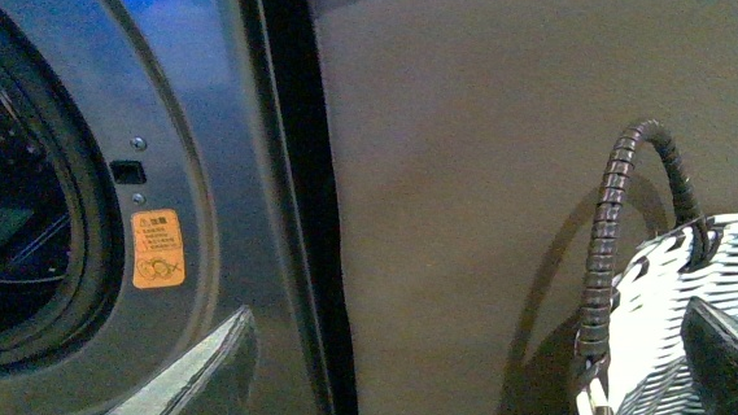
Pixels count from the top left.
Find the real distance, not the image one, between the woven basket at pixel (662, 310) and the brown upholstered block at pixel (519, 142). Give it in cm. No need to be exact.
13 cm.
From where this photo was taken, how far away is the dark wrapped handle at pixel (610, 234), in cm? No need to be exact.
19 cm.
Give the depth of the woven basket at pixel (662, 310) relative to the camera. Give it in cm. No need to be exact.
29 cm.
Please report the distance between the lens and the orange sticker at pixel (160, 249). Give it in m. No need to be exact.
0.33 m.
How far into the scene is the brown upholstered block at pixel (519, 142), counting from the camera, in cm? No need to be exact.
30 cm.
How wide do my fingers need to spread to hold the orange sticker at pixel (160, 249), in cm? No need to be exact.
3 cm.
